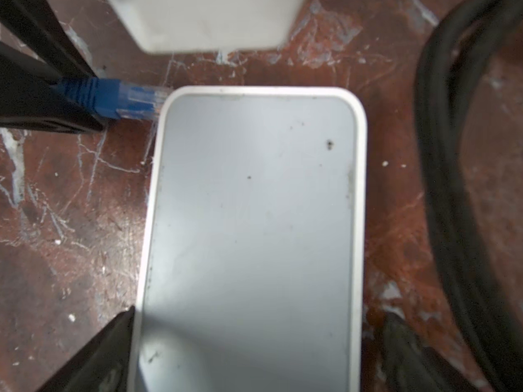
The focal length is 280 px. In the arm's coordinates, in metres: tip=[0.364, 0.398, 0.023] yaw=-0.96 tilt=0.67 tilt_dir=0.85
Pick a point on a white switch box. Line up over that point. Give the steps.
White switch box: at (253, 237)
Spot straight below the gripper: (250, 325)
Gap right in the image ≈ 0.004 m
Gap up in the image ≈ 0.028 m
Image right, in the arm's axes = (cos(yaw), sin(yaw)) = (cos(-0.96), sin(-0.96)) = (0.574, -0.819)
Image up, in the arm's axes = (-sin(yaw), cos(yaw)) = (0.819, 0.574)
Move = gap right × image right + gap up × image up = 0.004 × (0.574, -0.819) + 0.028 × (0.819, 0.574) = (0.025, 0.013) m
Goal = tip + move = (0.364, 0.398) + (0.025, 0.013) = (0.389, 0.411) m
Length of the move = √(0.025² + 0.013²) = 0.028 m
Lined up before moving (within 0.02 m)? 0.028 ≥ 0.02, so no
